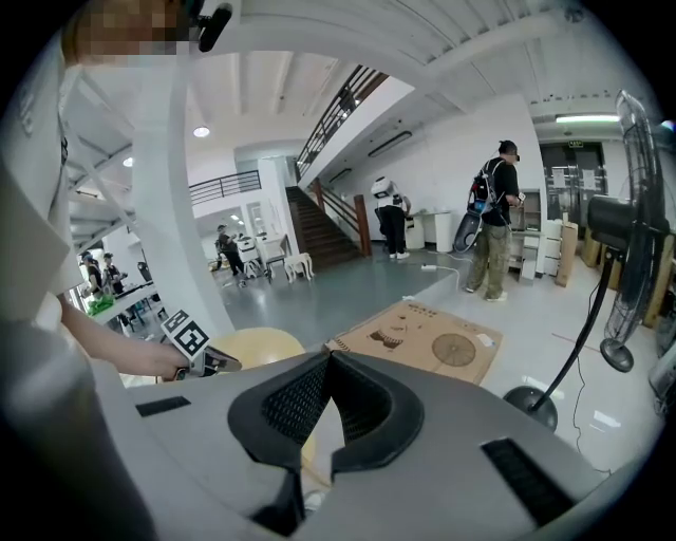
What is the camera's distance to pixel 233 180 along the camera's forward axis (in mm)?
4775

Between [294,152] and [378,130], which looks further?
[294,152]

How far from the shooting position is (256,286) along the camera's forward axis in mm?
2767

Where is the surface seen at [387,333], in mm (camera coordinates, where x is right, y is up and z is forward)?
(347, -427, 1025)

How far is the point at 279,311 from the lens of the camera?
172.1 cm

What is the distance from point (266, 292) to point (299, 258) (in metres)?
0.760

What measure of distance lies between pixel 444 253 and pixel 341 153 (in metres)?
2.939

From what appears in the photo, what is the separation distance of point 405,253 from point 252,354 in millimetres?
2846

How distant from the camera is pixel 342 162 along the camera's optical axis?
12.982 feet

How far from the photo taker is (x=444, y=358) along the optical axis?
0.683 metres

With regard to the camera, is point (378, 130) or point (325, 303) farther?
point (378, 130)

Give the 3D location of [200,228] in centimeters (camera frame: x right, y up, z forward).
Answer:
(-518.3, 160.5, 491.4)

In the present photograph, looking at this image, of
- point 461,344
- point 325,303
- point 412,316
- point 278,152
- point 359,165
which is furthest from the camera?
point 278,152

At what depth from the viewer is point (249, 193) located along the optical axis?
200.02 inches

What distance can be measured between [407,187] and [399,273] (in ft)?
7.674

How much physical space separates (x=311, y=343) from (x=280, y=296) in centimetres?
120.7

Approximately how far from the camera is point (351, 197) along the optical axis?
196.76 inches

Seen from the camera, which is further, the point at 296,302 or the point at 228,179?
the point at 228,179

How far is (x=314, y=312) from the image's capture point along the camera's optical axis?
156.6cm

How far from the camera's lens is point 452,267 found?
1.892 meters

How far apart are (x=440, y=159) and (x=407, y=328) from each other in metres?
3.208

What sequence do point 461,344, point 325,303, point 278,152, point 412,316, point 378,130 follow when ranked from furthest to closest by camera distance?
point 278,152 > point 378,130 > point 325,303 > point 412,316 > point 461,344

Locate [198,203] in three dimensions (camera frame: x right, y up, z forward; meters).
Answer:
(-4.926, 2.407, 4.402)
